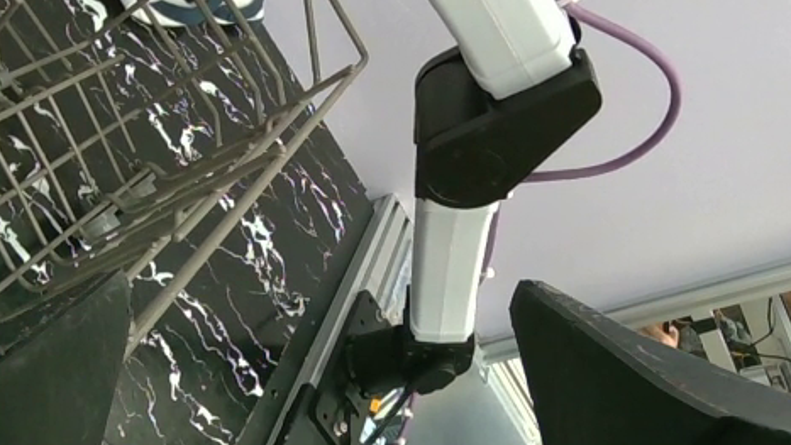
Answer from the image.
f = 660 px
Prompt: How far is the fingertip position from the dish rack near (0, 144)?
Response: Roughly 37.6 centimeters

